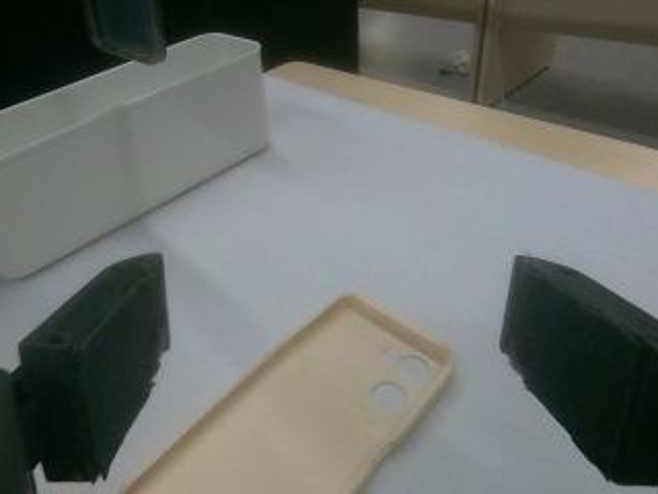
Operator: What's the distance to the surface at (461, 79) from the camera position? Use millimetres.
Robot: Around 2096 mm.
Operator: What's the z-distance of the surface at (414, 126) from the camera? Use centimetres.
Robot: Looks like 43.8 cm.
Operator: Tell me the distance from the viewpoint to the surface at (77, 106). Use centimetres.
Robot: About 38.0 cm from the camera.
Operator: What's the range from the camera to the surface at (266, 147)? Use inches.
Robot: Somewhere near 17.0 in.
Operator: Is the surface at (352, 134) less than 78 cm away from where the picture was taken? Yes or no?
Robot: Yes
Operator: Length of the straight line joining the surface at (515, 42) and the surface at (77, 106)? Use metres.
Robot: Approximately 1.828 m.
